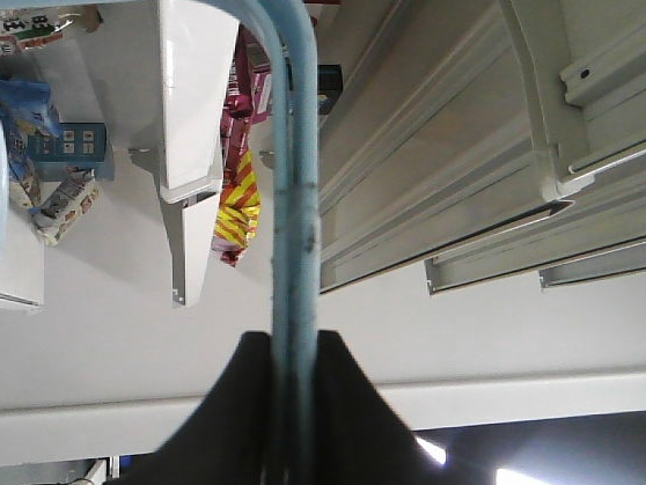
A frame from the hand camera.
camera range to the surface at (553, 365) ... 149.0 cm
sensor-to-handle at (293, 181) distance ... 10.6 cm
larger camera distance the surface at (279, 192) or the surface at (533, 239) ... The surface at (533, 239)
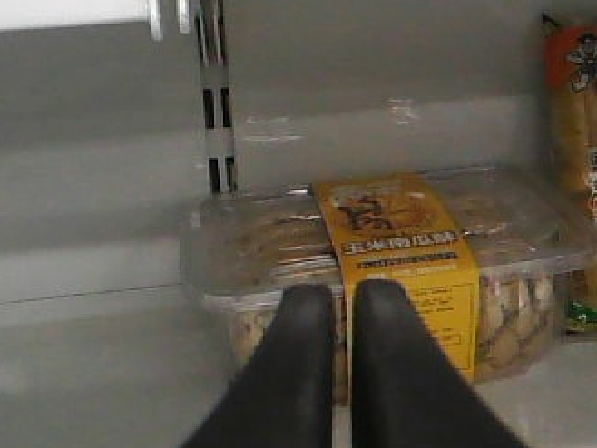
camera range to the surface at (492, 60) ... 59.8 cm
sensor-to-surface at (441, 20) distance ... 58.5 cm
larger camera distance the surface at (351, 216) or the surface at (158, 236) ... The surface at (158, 236)
